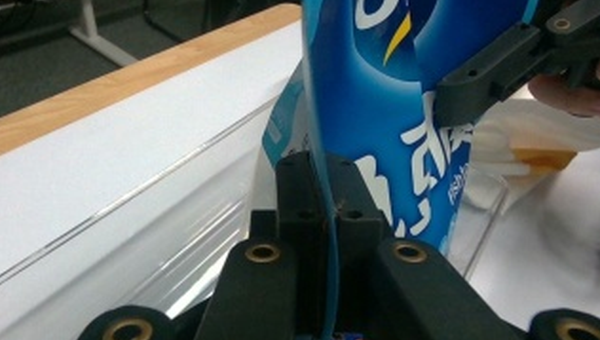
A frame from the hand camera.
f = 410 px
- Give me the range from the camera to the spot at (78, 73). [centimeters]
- Around 149.0 centimeters
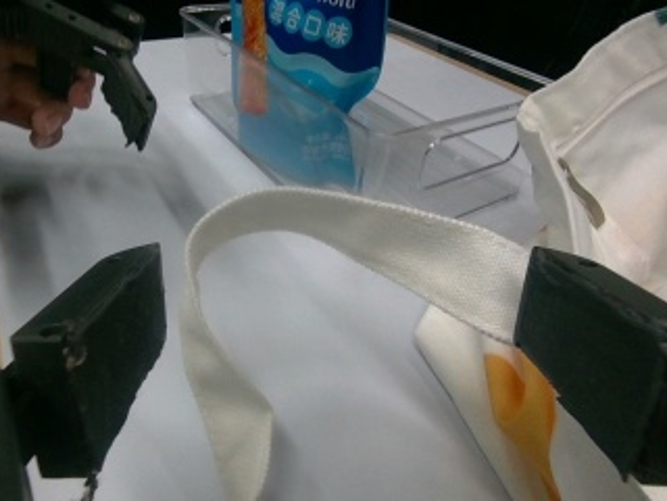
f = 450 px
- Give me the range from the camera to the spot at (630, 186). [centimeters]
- Around 21.9 centimeters
